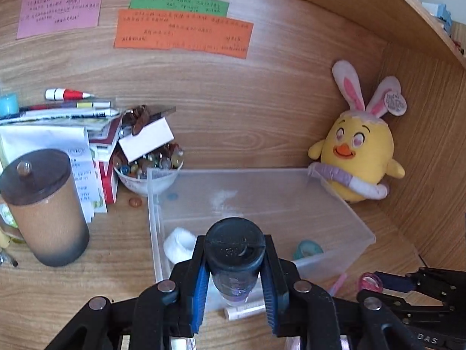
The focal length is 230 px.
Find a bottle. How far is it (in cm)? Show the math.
Position in the image: (234, 255)
Edges: (204, 251), (259, 268)
Apparent size = √((259 - 204)² + (268 - 251)²) = 58 px
Real size ≈ 2.6 cm
Depth = focal length × real size / apparent size = 230 × 2.6 / 58 = 10.3 cm
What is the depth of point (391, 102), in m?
0.37
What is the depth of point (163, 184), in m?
0.29
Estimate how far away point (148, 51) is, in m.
0.29
